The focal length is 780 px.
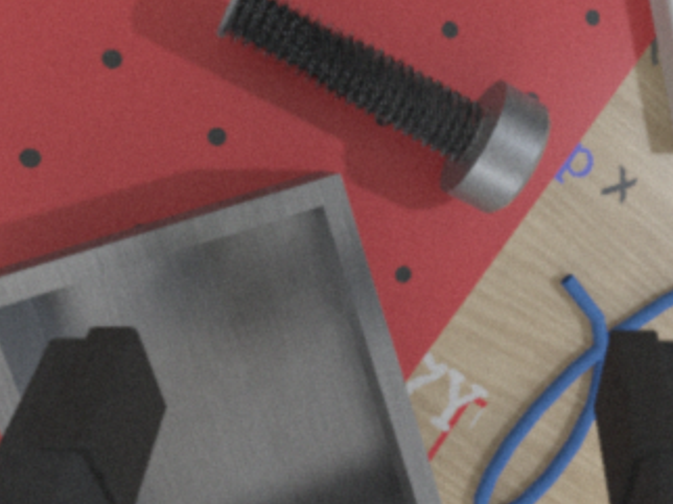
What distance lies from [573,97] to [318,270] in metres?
0.103

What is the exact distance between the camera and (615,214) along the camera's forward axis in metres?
0.261

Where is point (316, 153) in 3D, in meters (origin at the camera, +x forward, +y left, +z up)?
(0.244, 0.006, 0.031)

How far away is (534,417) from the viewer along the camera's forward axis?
0.853 feet

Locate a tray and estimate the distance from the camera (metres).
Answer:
(243, 427), 0.249 metres

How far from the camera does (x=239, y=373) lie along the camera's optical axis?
246 mm

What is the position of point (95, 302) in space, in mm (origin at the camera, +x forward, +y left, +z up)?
(238, 68, -14)

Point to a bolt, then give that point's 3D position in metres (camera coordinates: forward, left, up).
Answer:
(404, 99), at (0.220, -0.019, 0.044)

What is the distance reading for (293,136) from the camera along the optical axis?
0.796ft

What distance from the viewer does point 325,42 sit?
8.37 inches

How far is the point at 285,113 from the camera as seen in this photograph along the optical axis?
9.50 inches

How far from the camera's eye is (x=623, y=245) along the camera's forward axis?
263 mm

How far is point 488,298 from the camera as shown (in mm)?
258
